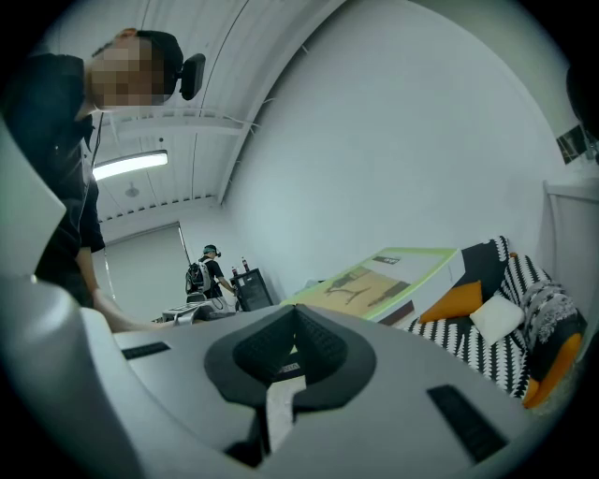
[request] From where this photo was taken, how far away is the spot at (x=367, y=215)? Measure in cm.
[reply] approx. 94.9 cm
[request] Please identify which of the spot at (x=340, y=222) and the spot at (x=364, y=150) is nearest the camera.
[reply] the spot at (x=364, y=150)
[request] Judging from the image, how far is the spot at (x=367, y=215) from the spot at (x=364, y=150)? Measure in cm.
[reply] approx. 45.7 cm
[request] How much distance separates the camera from the spot at (x=369, y=181)? Measure in cm.
[reply] approx. 87.8 cm
[request] Please report the distance between the lens and the spot at (x=265, y=254). Measure in cm.
[reply] approx. 226.5 cm
[request] How far off is the spot at (x=340, y=222) from the spot at (x=205, y=172)? Measure in cm.
[reply] approx. 270.4 cm
[request] Checking: how far is the spot at (x=225, y=177) from my camera right now? Measure in cm.
[reply] approx. 247.9 cm
[request] So how far is the spot at (x=225, y=177) from the spot at (x=369, y=181)? Measure in cm.
[reply] approx. 264.8 cm
